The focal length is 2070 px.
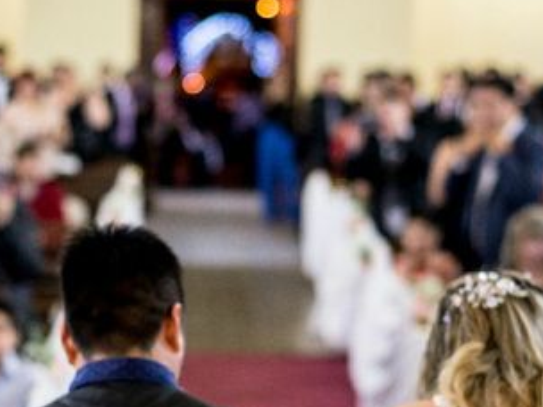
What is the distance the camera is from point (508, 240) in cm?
801

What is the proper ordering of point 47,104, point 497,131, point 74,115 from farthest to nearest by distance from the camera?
point 74,115, point 47,104, point 497,131

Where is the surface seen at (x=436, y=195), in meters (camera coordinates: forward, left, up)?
(10.58, -0.84, 0.04)

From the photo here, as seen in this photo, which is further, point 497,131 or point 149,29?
point 149,29

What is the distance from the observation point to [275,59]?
25.9 metres

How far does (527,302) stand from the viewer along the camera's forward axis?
3467 mm

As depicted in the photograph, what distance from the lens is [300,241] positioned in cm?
1895

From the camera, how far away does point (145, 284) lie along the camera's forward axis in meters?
3.15

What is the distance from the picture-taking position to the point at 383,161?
47.2ft

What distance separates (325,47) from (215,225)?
13.0ft

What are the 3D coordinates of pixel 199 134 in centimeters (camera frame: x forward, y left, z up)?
(2522, 88, 83)

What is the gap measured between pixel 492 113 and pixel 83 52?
47.5 ft

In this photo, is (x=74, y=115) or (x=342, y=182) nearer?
(x=342, y=182)

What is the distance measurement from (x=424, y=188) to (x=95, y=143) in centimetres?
600

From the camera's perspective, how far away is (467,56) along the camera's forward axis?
25.2 meters

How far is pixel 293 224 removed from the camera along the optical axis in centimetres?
2100

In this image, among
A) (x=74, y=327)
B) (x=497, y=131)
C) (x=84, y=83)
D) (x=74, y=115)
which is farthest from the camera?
(x=84, y=83)

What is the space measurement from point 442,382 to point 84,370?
0.63m

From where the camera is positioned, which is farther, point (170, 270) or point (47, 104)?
point (47, 104)

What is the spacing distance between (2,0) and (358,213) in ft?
43.5

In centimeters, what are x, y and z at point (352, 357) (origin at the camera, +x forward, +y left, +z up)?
(996, -39, -74)

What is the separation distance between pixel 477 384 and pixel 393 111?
11.8 m

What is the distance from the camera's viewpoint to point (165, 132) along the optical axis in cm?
2419
